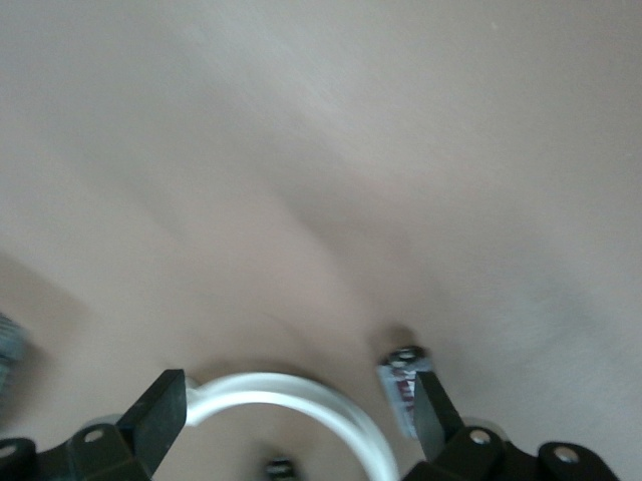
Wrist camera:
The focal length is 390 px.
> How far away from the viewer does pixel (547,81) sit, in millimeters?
It's 208 mm away.
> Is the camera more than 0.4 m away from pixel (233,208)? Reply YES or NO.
NO.
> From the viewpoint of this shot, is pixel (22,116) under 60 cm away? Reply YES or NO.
YES.
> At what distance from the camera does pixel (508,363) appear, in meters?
Estimated at 0.242 m.
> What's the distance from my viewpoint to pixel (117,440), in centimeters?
Pixel (117,440) sits about 10.2 cm away.
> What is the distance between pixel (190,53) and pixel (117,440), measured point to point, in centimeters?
21.4 cm or so.
